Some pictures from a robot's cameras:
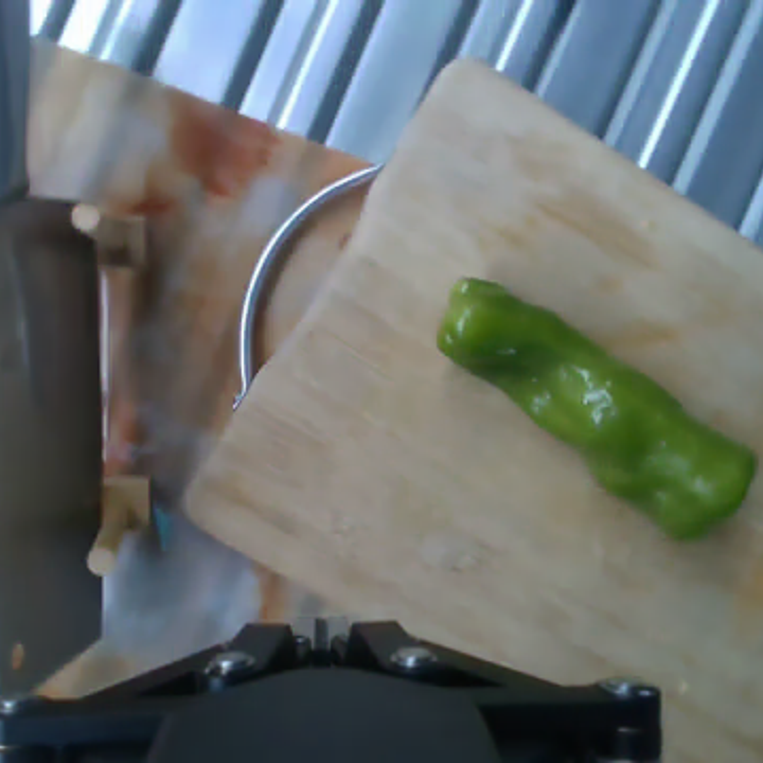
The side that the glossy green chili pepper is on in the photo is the right.
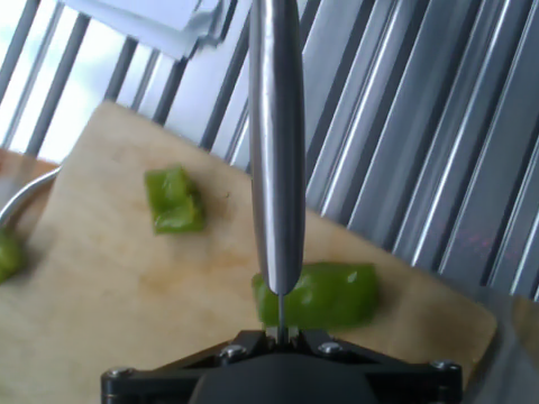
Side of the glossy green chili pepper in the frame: left.
